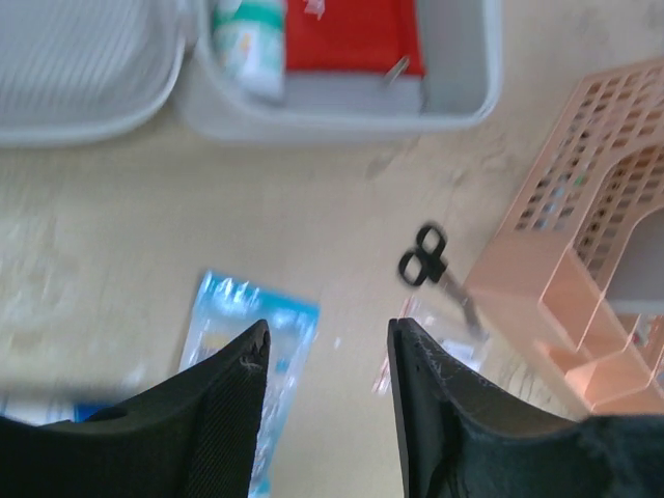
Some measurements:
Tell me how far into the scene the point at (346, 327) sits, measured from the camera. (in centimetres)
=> The point at (346, 327) is at a depth of 37.2 cm.
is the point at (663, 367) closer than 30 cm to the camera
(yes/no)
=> no
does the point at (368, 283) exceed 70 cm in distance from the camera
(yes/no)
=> no
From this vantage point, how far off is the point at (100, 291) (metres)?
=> Looking through the camera, the point at (100, 291) is about 0.279 m away.
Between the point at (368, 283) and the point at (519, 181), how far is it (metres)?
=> A string stretched from the point at (519, 181) to the point at (368, 283) would measure 0.225 m.
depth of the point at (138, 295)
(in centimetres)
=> The point at (138, 295) lies at roughly 29.0 cm from the camera.
